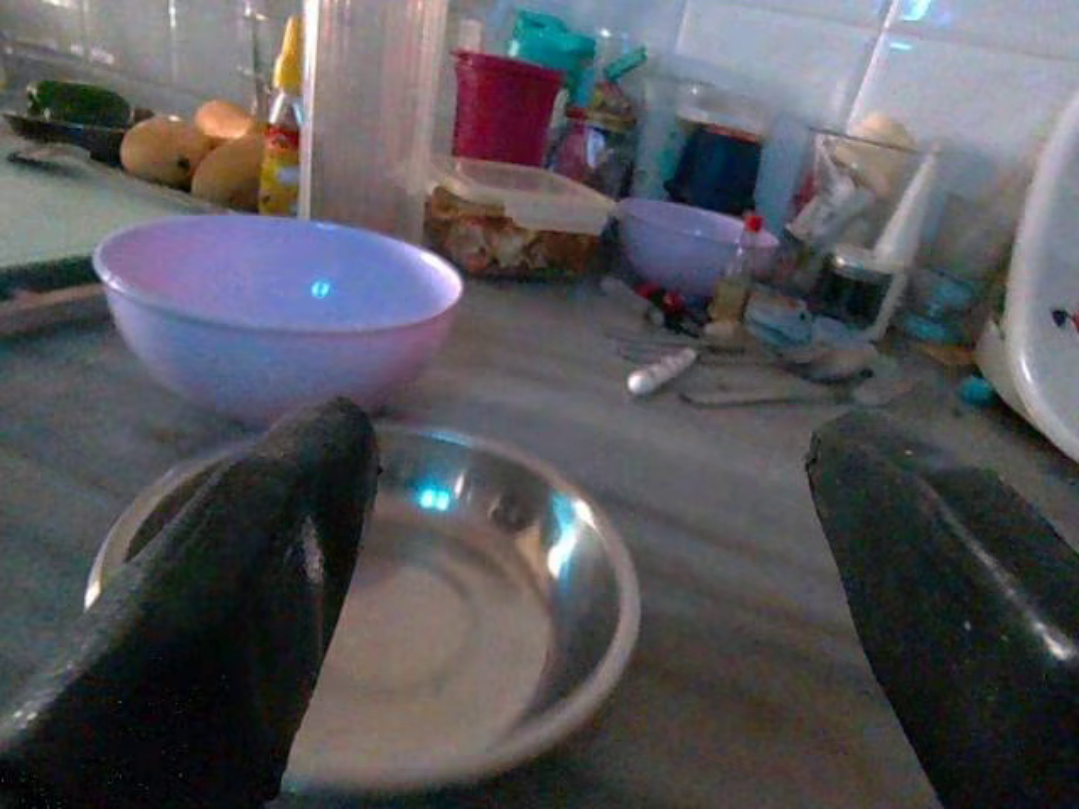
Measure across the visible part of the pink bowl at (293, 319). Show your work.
Actual size ≈ 12.6 cm
Edge pixels: (115, 319), (450, 319)
Size in pixels = 450 - 115 = 335 px
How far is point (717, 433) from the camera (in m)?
0.372
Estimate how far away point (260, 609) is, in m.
0.063
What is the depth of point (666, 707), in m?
0.199
